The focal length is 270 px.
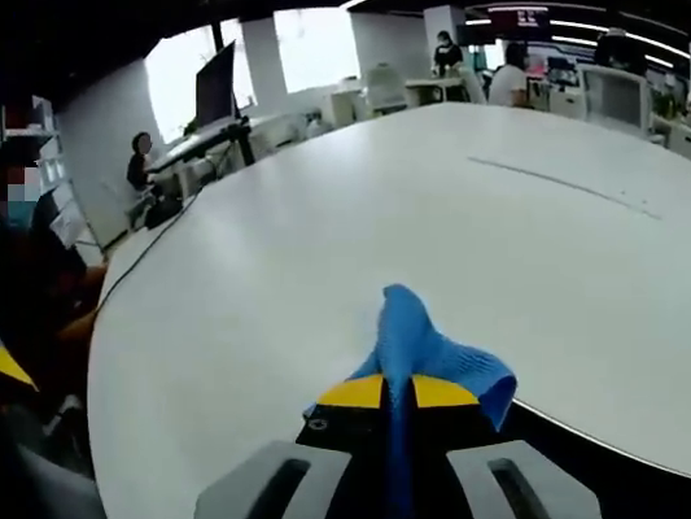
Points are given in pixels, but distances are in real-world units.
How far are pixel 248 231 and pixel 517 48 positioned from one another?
229.3 cm

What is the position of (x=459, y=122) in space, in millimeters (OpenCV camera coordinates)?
(279, -348, 587)

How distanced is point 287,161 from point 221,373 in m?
0.474

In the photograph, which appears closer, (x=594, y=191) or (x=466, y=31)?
(x=594, y=191)

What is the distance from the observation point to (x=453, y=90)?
3.063 meters

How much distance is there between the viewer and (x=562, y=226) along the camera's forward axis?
195mm

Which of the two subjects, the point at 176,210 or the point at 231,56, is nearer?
the point at 176,210

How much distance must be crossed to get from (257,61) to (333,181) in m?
4.994

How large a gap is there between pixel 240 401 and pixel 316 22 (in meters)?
5.907

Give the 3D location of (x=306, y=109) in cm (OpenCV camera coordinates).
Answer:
(-79.6, -273.9, 450.2)

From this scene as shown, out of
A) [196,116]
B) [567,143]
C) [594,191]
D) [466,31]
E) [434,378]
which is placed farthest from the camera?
[466,31]

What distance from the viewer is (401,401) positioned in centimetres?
9.4

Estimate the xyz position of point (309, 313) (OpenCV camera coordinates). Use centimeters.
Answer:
(-2.6, 3.7, 18.9)

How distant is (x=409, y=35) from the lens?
4598 mm

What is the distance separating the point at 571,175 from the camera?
0.876ft

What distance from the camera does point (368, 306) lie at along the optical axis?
0.181 m

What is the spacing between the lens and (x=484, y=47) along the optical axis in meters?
2.590

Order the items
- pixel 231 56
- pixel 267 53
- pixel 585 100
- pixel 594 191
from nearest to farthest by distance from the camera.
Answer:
1. pixel 594 191
2. pixel 231 56
3. pixel 585 100
4. pixel 267 53

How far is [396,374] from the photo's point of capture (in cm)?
10.4

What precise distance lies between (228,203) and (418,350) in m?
0.406

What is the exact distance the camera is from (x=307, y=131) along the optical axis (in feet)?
13.562

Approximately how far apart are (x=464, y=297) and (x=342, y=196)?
210 mm

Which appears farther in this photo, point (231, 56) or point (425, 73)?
point (425, 73)
